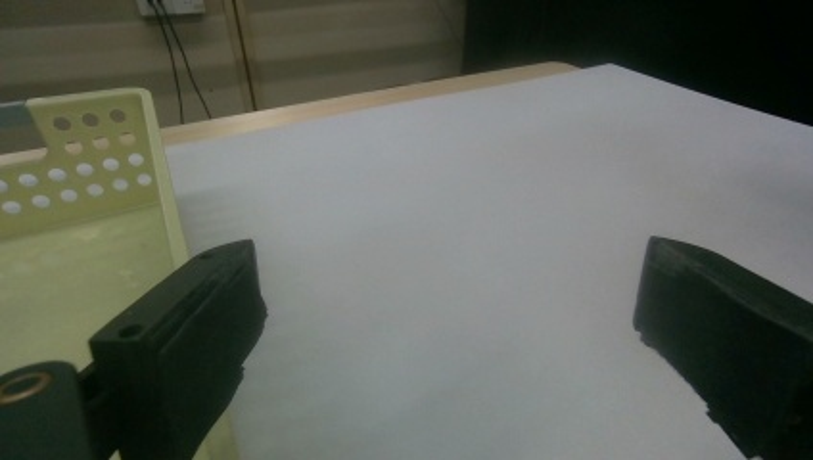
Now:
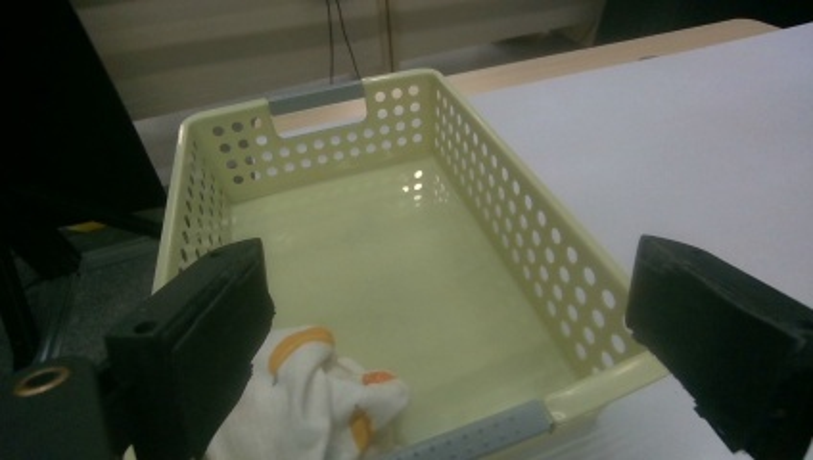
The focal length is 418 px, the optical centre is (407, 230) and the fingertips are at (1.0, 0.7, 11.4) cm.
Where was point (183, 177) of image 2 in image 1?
out of view
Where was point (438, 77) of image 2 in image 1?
[142, 97]
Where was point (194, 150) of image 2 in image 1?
out of view
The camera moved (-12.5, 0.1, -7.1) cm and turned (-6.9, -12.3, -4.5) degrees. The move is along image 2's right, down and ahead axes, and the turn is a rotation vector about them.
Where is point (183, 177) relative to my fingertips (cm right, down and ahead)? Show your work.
In image 1: out of view, so can't triangulate
Depth by eye ≈ 26.8 cm
Right of the camera = (x - centre x) * depth / focal length = (183 - 407) * 26.8 / 418 = -14.4 cm
Down from the camera = (y - centre y) * depth / focal length = (177 - 230) * 26.8 / 418 = -3.4 cm
From the fingertips = (right, down, depth) - fingertips = (-14.4, -3.4, 26.8) - (1.0, 0.7, 11.4) = (-15.4, -4.1, 15.4) cm
Between the fingers? no
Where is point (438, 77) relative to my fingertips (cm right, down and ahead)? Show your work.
In image 1: (142, 97)
Lens distortion: small
With the camera's turn undone = (142, 97) rotated by (6.9, 12.3, 4.5) degrees = (257, 40)
Parallax in x = 257 - 438 = -181 px
Pixels from centre = 257 - 407 = -150 px
Depth = (focal length * move right - pixels from centre * move ahead) / parallax = (418 * (-12.5) - (-150) * (-7.1)) / (-181) = (-5225 - 1065) / (-181) = -6290 / (-181) = 34.8 cm
Right of the camera = (x - centre x) * depth / focal length = (438 - 407) * 34.8 / 418 = 2.6 cm
Down from the camera = (y - centre y) * depth / focal length = (77 - 230) * 34.8 / 418 = -12.7 cm
From the fingertips = (right, down, depth) - fingertips = (2.6, -12.7, 34.8) - (1.0, 0.7, 11.4) = (1.6, -13.4, 23.4) cm
Between the fingers? no
